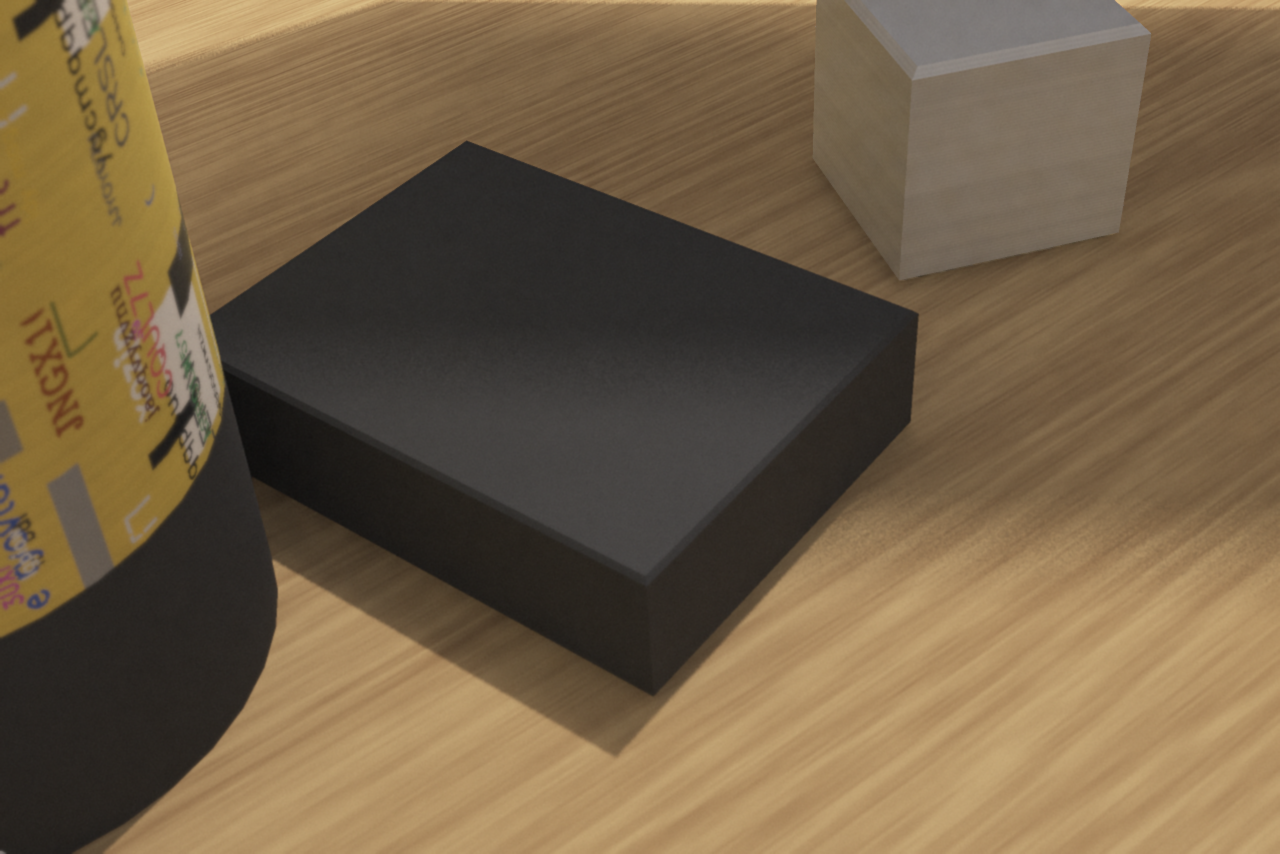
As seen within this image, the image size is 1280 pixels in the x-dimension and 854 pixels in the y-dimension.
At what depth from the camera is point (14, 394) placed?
0.605ft

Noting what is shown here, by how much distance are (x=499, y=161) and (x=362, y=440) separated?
0.242 feet

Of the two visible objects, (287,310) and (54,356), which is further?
(287,310)

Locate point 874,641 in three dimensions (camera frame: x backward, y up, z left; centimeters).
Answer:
(-24.5, -3.0, -3.3)

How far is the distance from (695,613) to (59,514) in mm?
87

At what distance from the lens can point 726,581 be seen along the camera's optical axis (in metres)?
0.244

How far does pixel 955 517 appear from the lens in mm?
263

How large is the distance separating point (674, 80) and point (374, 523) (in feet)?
0.481

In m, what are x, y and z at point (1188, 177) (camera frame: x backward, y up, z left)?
(-0.330, 0.048, -0.105)

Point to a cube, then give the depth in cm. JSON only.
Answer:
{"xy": [977, 123], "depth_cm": 29.0}

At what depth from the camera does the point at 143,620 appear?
0.704 feet

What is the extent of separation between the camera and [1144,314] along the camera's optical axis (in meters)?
0.299

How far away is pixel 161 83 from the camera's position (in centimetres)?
37.6

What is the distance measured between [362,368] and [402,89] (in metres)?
0.127

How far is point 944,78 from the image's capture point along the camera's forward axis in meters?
0.283

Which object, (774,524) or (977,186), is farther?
(977,186)

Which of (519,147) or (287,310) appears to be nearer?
(287,310)

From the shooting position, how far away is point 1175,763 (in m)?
0.227
